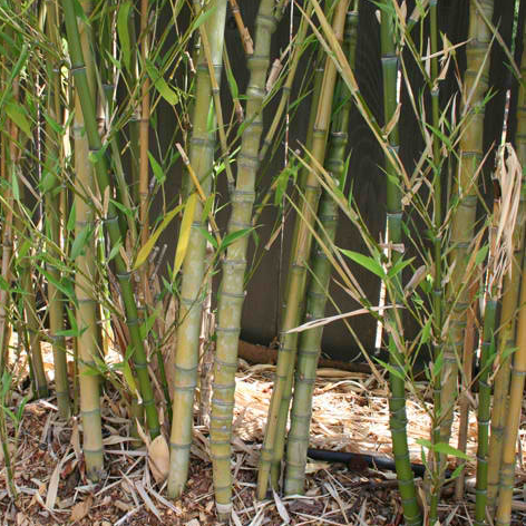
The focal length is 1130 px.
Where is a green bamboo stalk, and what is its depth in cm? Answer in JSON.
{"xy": [318, 280], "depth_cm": 188.2}
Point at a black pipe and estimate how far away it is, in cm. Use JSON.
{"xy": [361, 460], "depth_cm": 208.9}
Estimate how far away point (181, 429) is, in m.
1.952
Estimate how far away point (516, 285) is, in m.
1.769
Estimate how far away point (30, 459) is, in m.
2.145
